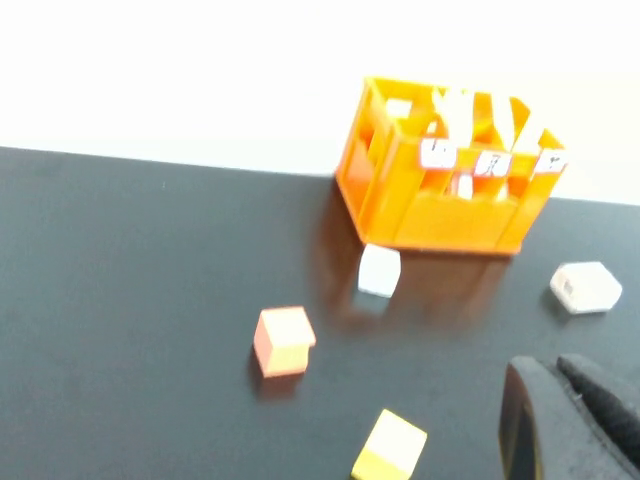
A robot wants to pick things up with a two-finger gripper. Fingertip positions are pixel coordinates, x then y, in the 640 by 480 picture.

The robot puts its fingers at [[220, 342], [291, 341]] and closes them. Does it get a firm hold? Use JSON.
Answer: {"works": false, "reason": "finger_hits_object"}

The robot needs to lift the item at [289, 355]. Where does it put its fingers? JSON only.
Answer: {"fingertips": [[227, 338], [330, 349]]}

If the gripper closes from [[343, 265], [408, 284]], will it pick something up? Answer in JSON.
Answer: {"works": true}

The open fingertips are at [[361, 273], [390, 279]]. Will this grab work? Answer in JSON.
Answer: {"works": false, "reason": "too_narrow"}

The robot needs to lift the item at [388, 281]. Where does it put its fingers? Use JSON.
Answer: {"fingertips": [[348, 268], [402, 282]]}

